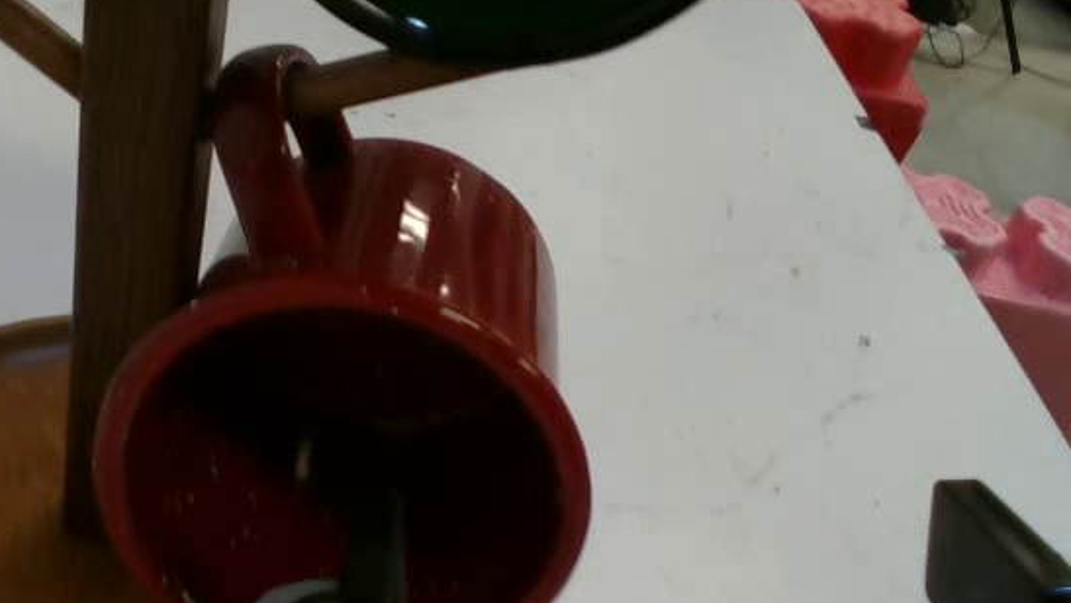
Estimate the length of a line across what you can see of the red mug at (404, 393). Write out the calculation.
Physical size ~ 8.2 cm
Edge pixels: (178, 312), (583, 457)
Size in the image = sqrt((583 - 178)**2 + (457 - 312)**2) = 430 px
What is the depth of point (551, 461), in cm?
23.5
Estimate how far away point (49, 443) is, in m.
0.334
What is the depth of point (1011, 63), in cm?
256.8
